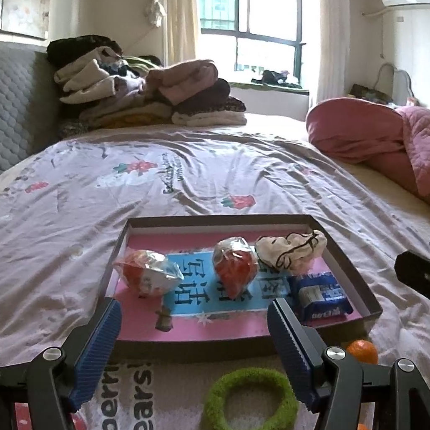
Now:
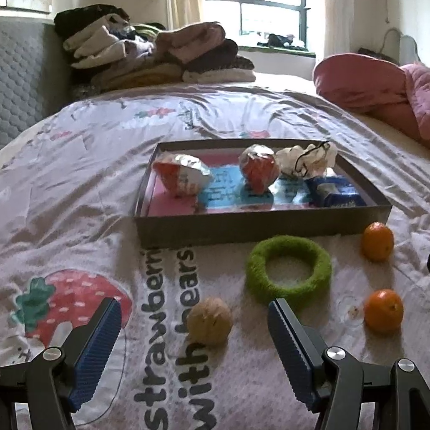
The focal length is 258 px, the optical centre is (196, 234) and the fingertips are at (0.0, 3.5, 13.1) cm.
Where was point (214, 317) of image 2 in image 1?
out of view
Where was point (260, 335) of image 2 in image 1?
out of view
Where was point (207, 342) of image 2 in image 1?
out of view
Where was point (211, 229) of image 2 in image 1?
[171, 352]
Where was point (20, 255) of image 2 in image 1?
out of view
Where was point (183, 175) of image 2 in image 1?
[145, 278]
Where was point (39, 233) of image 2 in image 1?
[2, 320]
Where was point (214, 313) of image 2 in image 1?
out of view
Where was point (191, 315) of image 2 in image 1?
out of view
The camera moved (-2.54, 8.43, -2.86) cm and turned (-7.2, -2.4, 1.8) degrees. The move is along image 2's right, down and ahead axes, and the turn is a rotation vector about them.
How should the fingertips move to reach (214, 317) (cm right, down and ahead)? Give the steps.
In image 1: out of view, so can't triangulate
Depth ≈ 17.1 cm
Right of the camera ≈ 1.2 cm
Down from the camera ≈ 5.7 cm
Offset = (right, down, depth) − fingertips = (1.2, 5.7, 17.1) − (0.0, 3.5, 13.1) = (1.2, 2.2, 4.0) cm
Between the fingers? no
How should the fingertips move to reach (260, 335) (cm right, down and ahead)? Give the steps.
In image 1: out of view, so can't triangulate
Depth ≈ 17.9 cm
Right of the camera ≈ 4.8 cm
Down from the camera ≈ 7.6 cm
Offset = (right, down, depth) − fingertips = (4.8, 7.6, 17.9) − (0.0, 3.5, 13.1) = (4.8, 4.1, 4.8) cm
Between the fingers? no
